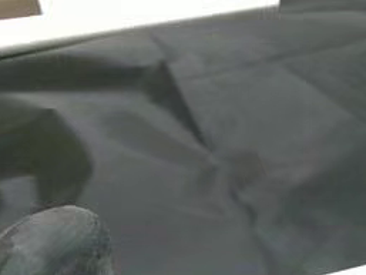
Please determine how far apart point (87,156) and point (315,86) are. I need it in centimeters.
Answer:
Best guess: 19.4 centimeters.
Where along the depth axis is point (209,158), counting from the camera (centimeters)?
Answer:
Somewhere near 38.2 centimeters.
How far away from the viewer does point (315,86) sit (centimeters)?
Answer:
Maybe 47.4 centimeters.
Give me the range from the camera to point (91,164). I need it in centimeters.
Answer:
Roughly 39.2 centimeters from the viewpoint.
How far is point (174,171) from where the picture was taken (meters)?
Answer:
That's 0.372 meters.
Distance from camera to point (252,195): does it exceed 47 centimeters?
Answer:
No.
